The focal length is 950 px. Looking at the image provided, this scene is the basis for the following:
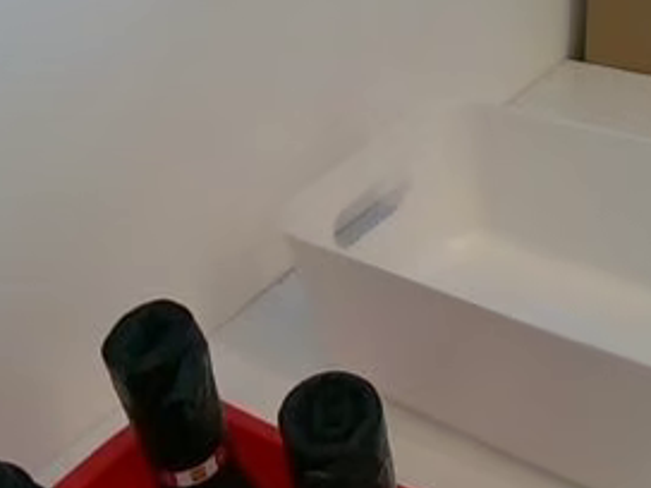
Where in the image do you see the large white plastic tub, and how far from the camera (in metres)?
(506, 362), 0.495 metres

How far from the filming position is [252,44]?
0.641 m

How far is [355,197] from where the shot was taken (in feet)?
2.116

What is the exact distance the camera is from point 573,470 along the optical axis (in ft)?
1.687

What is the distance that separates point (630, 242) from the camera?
0.634m

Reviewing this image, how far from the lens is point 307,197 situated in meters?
0.617

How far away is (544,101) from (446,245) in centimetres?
29.4

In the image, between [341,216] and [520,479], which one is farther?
[341,216]

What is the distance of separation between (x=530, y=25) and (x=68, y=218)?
0.555 m

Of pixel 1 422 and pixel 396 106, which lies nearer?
pixel 1 422

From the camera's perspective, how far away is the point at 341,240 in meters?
0.643

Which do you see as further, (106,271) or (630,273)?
(630,273)

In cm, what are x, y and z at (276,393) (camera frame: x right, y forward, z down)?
(-3.2, 62.7, 10.0)

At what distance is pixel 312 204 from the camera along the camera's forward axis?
615 mm

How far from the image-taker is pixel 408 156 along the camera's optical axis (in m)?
0.673

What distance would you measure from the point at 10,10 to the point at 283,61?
0.716 ft

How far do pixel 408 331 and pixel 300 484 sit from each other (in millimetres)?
192

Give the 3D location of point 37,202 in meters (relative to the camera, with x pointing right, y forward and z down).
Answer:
(-0.163, 0.542, -0.023)
